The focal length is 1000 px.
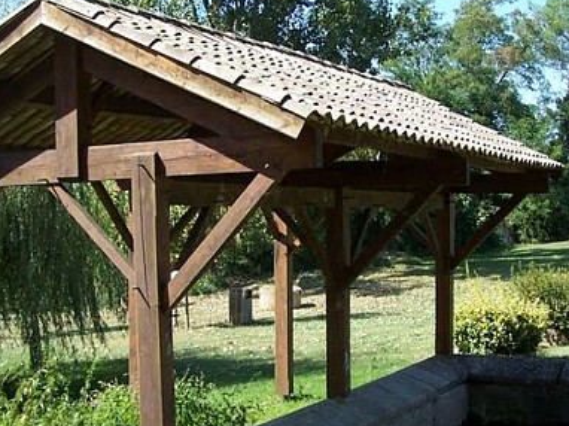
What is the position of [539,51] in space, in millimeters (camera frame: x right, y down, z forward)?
(10990, -6956, 42372)

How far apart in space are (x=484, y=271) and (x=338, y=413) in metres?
20.6

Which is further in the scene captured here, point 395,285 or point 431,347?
point 395,285

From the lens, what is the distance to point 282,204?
29.3ft

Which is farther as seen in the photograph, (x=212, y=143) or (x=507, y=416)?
(x=507, y=416)

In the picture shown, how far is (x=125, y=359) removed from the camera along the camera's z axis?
16.9 metres

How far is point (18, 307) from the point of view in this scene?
493 inches

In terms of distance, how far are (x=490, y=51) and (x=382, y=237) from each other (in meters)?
33.9

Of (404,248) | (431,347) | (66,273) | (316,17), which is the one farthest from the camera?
(404,248)

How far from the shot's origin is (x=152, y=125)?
9683mm

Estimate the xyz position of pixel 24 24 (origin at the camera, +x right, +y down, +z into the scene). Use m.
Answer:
(-1.73, -1.26, 6.71)

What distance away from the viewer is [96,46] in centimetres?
642

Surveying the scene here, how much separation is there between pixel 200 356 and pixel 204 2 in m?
13.5

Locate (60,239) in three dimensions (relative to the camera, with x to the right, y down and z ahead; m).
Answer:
(-2.83, 0.33, 12.71)

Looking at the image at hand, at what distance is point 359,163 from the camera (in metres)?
8.92

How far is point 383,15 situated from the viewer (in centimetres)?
2692

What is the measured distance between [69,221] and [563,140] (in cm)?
2710

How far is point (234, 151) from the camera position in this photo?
20.3 feet

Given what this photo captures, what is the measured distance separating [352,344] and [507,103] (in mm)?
19828

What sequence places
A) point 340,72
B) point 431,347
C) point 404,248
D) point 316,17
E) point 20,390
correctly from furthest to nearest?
point 404,248 → point 316,17 → point 431,347 → point 340,72 → point 20,390

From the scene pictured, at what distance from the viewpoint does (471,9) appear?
40.1 m

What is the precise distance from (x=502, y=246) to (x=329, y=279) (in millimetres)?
29800

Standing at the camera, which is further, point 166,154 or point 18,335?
point 18,335
